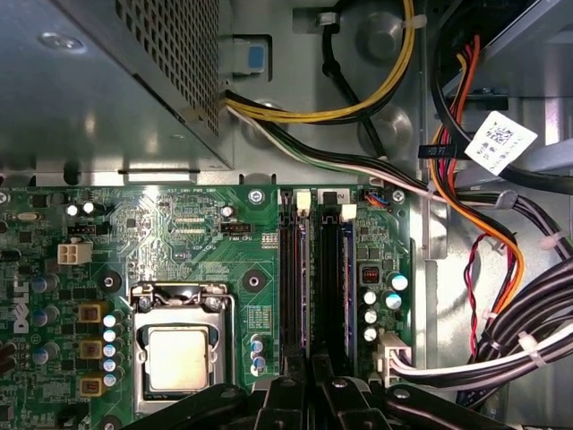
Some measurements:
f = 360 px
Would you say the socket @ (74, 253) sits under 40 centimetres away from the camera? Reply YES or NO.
YES
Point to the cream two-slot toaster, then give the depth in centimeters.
This photo doesn't show any cream two-slot toaster.
